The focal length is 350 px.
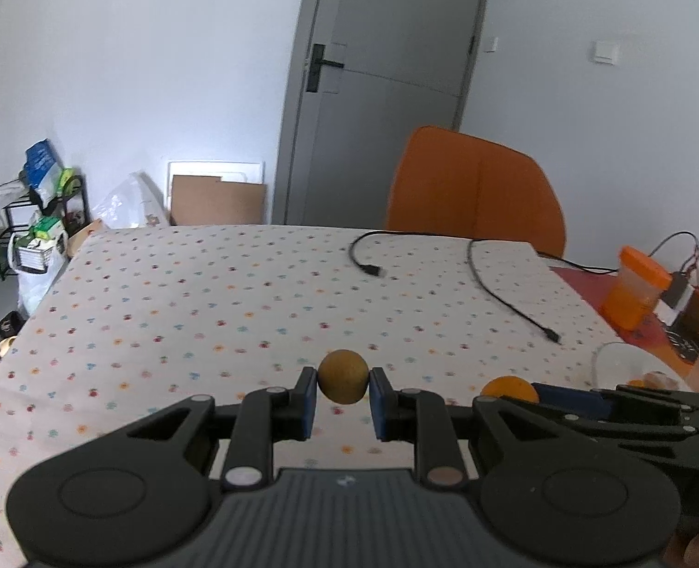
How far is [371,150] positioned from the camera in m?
1.544

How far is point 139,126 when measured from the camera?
122.5 centimetres

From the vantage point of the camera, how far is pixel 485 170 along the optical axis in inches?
27.71

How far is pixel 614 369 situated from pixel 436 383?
20.4 cm

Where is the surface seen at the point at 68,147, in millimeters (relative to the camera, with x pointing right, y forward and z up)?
(-1346, 1140, 670)

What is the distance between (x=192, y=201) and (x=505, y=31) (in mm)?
1626

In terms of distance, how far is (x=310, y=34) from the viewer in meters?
1.187

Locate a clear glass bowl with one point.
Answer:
(626,360)

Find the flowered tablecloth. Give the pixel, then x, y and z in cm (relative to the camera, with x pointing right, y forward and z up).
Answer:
[210, 309], at (-12.1, 28.4, -2.2)

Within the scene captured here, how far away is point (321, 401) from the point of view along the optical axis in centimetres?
22.6

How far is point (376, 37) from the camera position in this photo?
124.8 cm

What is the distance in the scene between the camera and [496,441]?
0.229ft

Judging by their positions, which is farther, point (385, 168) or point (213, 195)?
point (385, 168)

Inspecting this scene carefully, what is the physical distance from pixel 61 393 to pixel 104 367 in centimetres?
4.2

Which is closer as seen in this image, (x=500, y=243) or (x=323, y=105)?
(x=500, y=243)

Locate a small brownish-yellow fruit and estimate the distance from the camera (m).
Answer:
(343, 376), 0.138 m

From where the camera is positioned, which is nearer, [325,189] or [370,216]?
[325,189]

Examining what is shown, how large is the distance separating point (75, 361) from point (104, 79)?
5.165 ft

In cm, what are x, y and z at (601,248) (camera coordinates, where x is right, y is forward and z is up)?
(77.0, 84.4, 11.6)

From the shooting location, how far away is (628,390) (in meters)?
0.149
